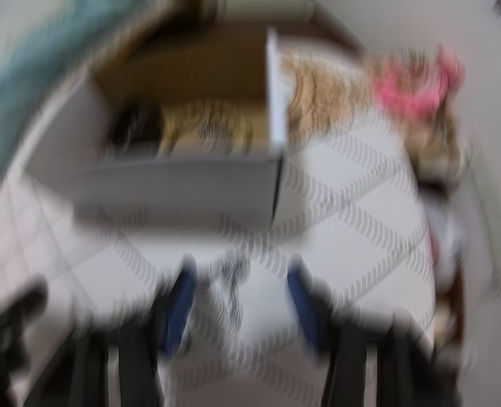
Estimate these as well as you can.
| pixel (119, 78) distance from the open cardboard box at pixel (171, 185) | 15 centimeters. |
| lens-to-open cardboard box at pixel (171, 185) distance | 10 centimeters. |
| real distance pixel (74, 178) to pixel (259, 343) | 14 centimeters. |
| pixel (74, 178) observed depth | 10 centimeters. |
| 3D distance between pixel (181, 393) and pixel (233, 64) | 24 centimeters. |
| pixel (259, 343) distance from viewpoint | 11 centimeters. |
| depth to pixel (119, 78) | 15 centimeters. |
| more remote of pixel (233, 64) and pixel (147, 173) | Pixel (233, 64). |
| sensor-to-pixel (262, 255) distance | 13 centimeters. |
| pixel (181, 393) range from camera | 9 centimeters. |
